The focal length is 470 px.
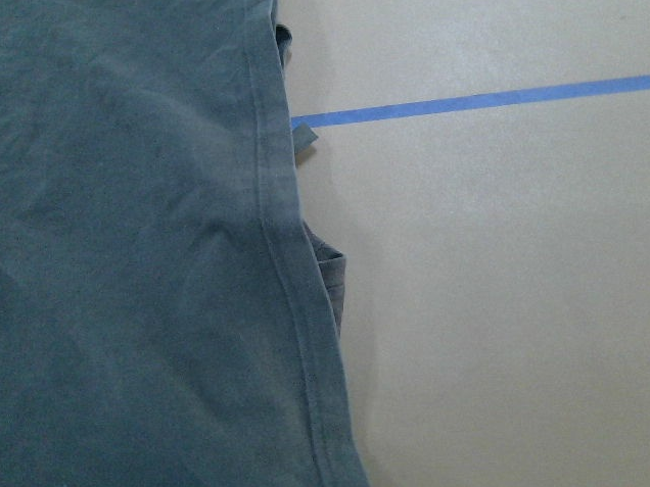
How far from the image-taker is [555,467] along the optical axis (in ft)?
0.741

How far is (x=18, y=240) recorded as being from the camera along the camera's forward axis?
306 mm

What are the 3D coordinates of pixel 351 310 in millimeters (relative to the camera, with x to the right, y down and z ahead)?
(15, 38, 268)

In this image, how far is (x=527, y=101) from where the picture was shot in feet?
0.968

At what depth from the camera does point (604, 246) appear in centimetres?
25.7

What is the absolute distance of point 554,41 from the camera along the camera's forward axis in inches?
12.10

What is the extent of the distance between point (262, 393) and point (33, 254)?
17.5 centimetres

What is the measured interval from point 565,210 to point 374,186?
0.110 meters

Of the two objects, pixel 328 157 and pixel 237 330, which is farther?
pixel 328 157

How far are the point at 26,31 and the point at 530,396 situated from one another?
0.457 metres

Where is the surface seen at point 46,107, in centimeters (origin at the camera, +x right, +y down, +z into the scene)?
(-20.2, -9.9, 34.2)

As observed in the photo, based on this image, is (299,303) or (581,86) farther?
(581,86)

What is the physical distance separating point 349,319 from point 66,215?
0.638 ft

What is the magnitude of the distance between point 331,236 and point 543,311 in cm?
12.4

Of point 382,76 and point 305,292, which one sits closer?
point 305,292

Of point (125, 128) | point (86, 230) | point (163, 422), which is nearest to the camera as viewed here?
point (163, 422)

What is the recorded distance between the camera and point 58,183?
316 millimetres

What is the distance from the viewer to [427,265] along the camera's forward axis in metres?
0.269

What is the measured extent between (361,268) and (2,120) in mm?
284

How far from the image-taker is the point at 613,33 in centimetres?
30.2

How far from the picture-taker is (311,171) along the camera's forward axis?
11.92 inches

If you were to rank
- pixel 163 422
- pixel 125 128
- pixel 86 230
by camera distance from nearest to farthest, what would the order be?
pixel 163 422 → pixel 86 230 → pixel 125 128

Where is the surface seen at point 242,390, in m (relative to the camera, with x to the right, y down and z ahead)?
(-0.044, 0.078, 0.252)
